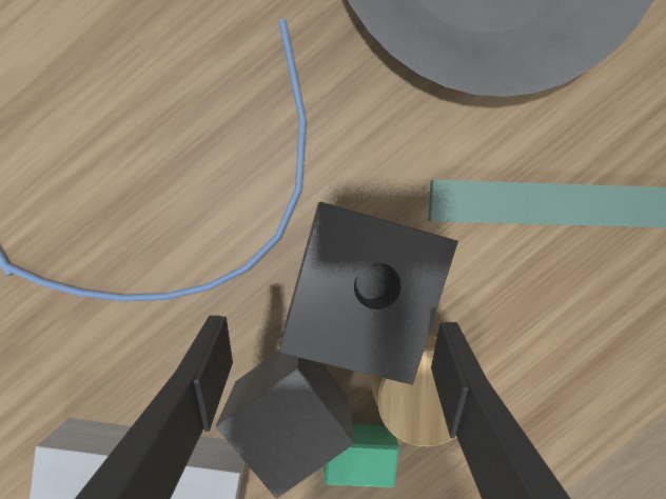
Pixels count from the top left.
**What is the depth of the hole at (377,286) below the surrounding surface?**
~0.019 m

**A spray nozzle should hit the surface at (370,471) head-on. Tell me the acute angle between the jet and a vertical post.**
~0 degrees

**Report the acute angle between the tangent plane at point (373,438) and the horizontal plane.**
~90 degrees

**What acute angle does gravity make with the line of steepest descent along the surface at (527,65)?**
~59 degrees

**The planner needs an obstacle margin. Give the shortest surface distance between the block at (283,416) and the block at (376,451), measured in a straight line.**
~0.006 m

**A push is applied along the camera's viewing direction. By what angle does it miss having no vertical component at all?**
~83 degrees

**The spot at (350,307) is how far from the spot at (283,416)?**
~0.069 m

